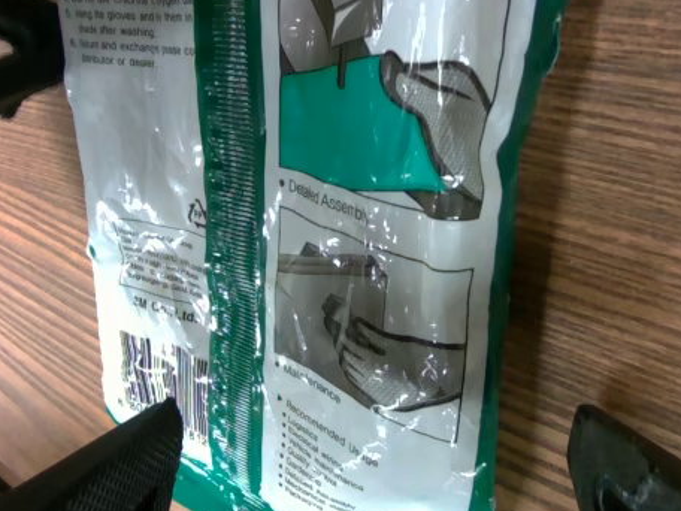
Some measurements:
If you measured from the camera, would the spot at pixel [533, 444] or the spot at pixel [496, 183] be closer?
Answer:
the spot at pixel [496, 183]
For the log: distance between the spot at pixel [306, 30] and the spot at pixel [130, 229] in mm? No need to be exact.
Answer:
around 82 millimeters
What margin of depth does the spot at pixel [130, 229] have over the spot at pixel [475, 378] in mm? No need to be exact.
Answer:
around 51 millimeters
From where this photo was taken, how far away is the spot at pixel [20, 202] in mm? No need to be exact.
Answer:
around 205 millimeters
